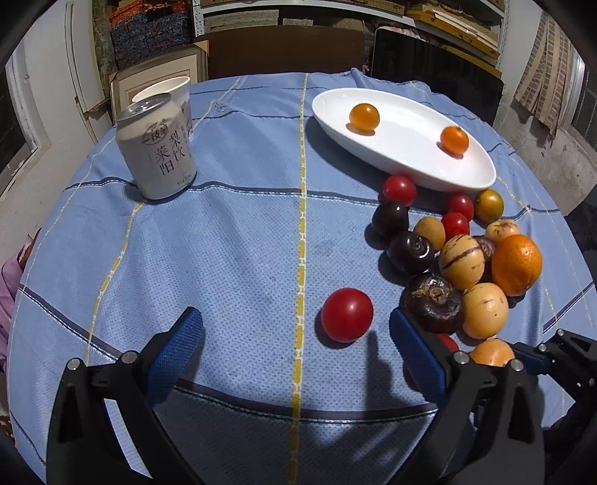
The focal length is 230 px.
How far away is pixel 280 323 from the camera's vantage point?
132 millimetres

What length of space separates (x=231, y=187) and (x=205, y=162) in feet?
0.189

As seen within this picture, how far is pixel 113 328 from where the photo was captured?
0.116 metres

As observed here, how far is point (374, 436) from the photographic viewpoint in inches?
3.57

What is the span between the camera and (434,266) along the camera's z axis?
151 mm

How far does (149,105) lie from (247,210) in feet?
0.421

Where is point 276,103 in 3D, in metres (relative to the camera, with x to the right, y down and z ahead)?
(-0.031, -0.236, 0.326)

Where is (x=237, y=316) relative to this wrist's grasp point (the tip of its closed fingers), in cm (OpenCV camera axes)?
(-3.5, 0.8, 0.3)

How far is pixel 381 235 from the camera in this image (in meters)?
0.170

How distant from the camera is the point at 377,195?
0.643 ft

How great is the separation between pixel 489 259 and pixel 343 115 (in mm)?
254

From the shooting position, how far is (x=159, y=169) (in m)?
0.162

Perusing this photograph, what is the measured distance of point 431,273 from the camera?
0.132m

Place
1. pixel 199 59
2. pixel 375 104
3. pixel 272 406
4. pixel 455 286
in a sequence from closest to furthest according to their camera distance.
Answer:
pixel 272 406 < pixel 455 286 < pixel 375 104 < pixel 199 59

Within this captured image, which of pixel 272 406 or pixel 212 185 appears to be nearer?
pixel 272 406

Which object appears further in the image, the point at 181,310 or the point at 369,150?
the point at 369,150

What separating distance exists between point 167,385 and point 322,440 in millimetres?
86

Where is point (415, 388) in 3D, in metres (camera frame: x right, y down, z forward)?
(0.073, 0.087, 0.106)

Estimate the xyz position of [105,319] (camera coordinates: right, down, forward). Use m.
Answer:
(-0.139, 0.054, 0.119)

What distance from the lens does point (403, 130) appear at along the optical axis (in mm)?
275

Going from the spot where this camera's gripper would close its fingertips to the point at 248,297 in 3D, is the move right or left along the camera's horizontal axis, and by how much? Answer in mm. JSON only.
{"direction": "left", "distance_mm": 29}

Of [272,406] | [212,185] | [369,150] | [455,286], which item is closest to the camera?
[272,406]

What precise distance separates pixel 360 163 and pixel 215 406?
0.800 ft

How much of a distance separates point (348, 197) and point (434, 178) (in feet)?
0.261

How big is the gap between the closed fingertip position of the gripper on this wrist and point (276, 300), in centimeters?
1.5

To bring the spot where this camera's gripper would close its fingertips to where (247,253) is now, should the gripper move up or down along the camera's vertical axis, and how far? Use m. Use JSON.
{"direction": "up", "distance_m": 0.030}

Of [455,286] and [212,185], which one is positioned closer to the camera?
[455,286]
